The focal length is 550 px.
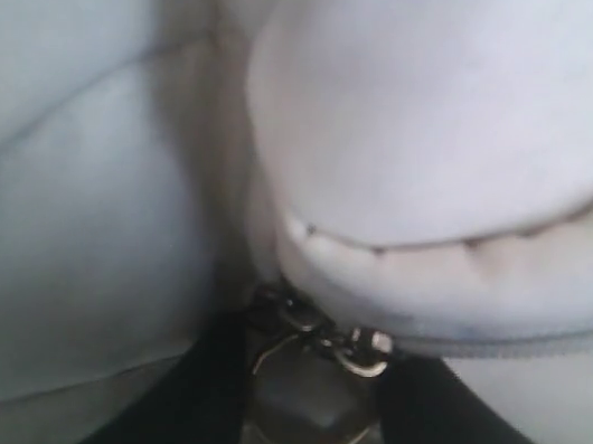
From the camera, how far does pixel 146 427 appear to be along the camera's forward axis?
0.075 meters

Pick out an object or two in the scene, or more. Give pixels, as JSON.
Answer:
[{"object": "zipper slider", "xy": [355, 349]}, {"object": "metal ring", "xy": [312, 442]}]

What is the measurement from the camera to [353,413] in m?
0.110

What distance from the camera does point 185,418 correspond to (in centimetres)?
7.9

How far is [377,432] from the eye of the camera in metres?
0.105

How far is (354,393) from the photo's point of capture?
0.109 meters

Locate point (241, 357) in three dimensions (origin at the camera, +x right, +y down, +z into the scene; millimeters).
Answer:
(-10, 24, 97)

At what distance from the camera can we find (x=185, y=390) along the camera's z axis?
8.5 centimetres

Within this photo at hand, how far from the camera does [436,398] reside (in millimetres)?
85

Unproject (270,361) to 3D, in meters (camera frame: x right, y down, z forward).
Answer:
(-0.005, 0.027, 0.108)

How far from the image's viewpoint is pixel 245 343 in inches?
4.04
